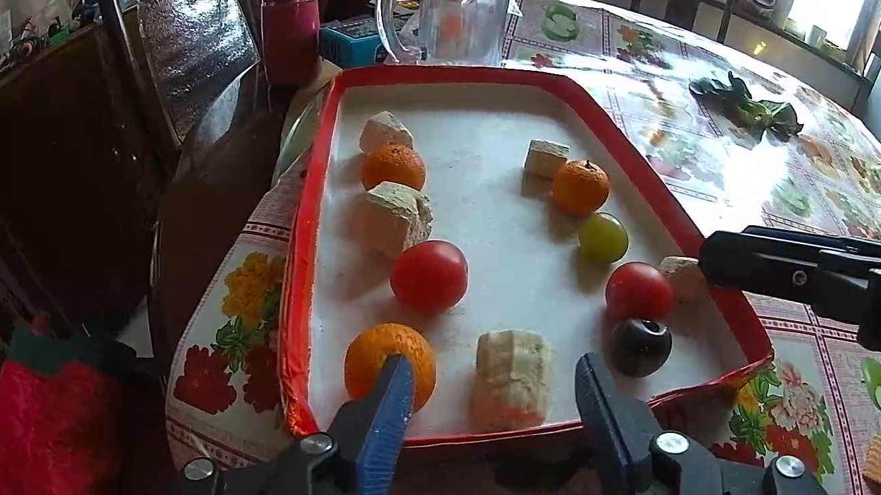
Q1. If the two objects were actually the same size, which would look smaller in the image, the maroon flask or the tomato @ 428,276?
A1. the maroon flask

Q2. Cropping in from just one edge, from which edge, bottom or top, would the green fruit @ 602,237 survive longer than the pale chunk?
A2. bottom

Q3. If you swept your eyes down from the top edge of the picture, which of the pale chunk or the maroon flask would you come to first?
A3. the maroon flask

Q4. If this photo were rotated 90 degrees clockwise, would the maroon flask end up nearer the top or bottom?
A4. top

